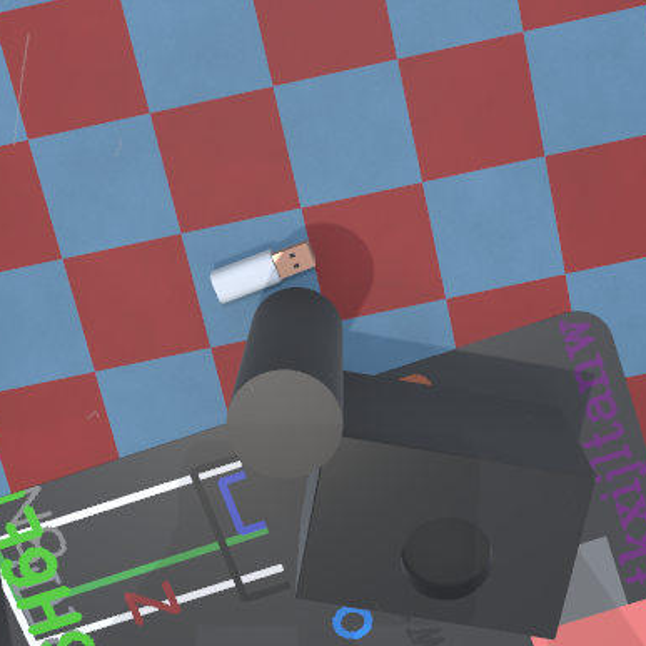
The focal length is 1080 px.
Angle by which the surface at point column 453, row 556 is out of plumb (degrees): 90 deg
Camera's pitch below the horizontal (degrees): 72 deg
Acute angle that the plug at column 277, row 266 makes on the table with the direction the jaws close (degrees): 21 deg
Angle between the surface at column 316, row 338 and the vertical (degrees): 0 deg
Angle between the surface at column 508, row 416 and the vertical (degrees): 0 deg
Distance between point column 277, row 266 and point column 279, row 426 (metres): 0.073m
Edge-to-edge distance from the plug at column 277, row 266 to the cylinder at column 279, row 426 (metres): 0.004m
